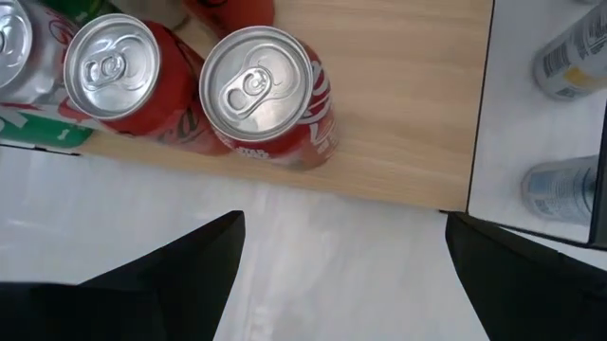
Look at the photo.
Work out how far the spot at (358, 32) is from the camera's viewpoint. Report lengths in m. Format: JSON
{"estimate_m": 0.256}

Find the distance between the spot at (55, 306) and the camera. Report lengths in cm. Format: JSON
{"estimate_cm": 3.9}

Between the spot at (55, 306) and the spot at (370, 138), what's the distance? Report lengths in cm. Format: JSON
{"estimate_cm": 22.9}

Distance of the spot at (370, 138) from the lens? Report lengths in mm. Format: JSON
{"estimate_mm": 248}

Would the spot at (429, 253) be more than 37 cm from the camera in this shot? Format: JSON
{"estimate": false}

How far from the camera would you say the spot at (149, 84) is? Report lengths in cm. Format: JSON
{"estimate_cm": 14.9}

